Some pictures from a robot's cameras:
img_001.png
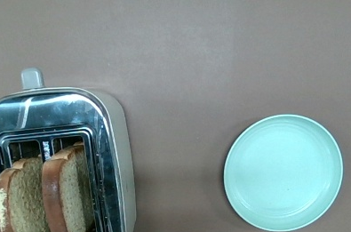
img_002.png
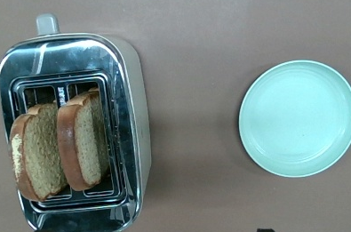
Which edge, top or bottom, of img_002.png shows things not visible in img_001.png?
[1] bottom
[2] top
1
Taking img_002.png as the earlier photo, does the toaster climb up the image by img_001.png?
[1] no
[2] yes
1
